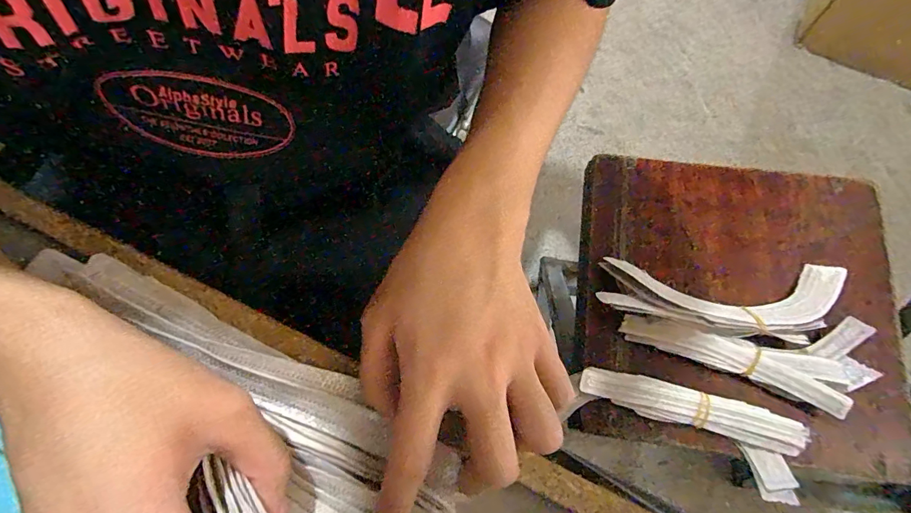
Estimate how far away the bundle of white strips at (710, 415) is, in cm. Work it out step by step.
Edges: (570, 377), (787, 465)
Physical size: about 20.6 cm
Size in the image = sqrt((787 - 570)^2 + (465 - 377)^2) = 234 px
Focal length: about 440 px
Distance = focal length * physical size / size in the image = 440 * 20.6 / 234 = 38.7 cm
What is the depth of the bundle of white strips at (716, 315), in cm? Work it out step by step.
Edges: (595, 293), (835, 303)
Physical size: about 22.8 cm
Size in the image = sqrt((835 - 595)^2 + (303 - 293)^2) = 240 px
Distance = focal length * physical size / size in the image = 440 * 22.8 / 240 = 41.8 cm
